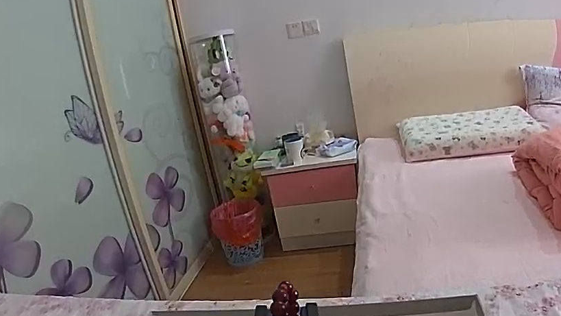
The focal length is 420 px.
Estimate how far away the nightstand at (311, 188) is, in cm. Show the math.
Physical span ≈ 47.0 cm
Endpoints: (308, 155), (318, 247)
Apparent span = √((318 - 308)² + (247 - 155)²) = 93 px
Depth = focal length · physical span / apparent span = 420 · 47.0 / 93 = 212.3 cm
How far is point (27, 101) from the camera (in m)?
1.16
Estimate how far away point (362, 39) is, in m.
2.02
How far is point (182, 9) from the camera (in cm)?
216.8
